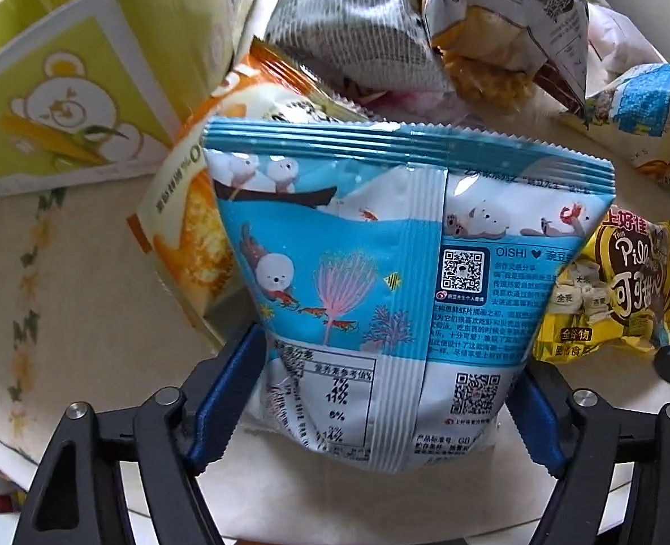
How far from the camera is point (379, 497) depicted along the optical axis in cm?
12.2

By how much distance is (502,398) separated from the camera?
0.076 m

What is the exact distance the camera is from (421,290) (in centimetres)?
7.3

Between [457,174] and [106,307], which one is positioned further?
[106,307]

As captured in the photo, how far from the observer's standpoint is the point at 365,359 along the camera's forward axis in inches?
3.09

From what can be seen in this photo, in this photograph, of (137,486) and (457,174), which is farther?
(137,486)

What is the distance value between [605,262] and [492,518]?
0.121 meters

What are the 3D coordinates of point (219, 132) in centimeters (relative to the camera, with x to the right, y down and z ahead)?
(-3.1, -3.6, 8.3)

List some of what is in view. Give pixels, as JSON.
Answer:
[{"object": "open yellow-green cardboard box", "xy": [95, 60]}]

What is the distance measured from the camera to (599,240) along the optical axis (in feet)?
0.365

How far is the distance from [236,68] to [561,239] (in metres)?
0.129

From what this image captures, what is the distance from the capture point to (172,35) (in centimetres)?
11.3

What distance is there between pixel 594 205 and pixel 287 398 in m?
0.098

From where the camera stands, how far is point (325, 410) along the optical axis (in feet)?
0.276

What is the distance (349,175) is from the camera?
77 mm

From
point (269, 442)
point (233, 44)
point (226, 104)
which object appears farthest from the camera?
point (233, 44)

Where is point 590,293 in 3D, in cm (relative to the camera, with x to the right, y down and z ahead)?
(10.1, 1.1, 11.2)

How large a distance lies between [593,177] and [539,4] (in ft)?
0.344
